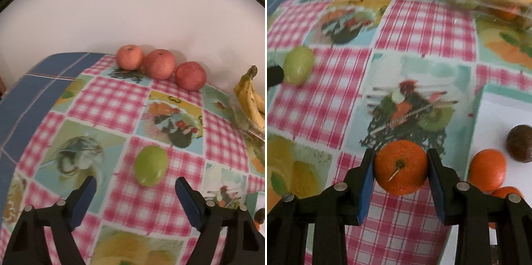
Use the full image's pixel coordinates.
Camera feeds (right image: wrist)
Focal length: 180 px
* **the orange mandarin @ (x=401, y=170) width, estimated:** 1.3 inches.
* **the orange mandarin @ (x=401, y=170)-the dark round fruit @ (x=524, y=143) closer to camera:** The orange mandarin.
